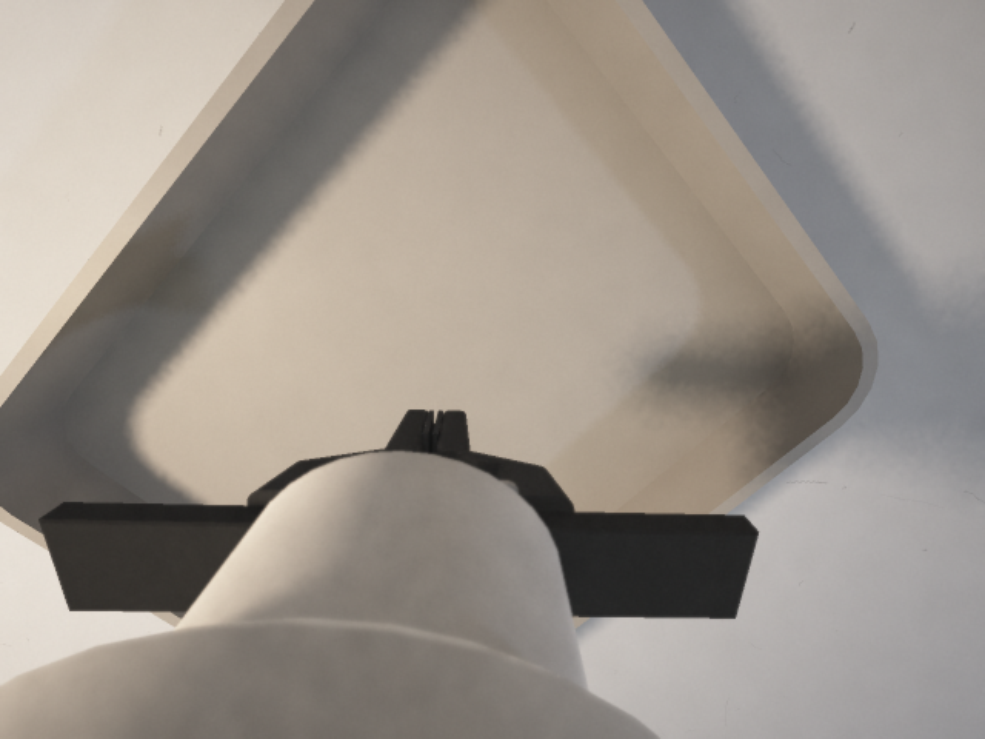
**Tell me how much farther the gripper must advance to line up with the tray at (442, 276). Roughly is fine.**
0.08 m

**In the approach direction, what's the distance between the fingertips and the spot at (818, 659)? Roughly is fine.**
0.08 m

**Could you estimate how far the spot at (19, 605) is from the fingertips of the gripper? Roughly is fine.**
0.28 m

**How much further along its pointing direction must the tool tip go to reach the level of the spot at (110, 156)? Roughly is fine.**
0.08 m

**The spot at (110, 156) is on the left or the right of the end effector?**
left

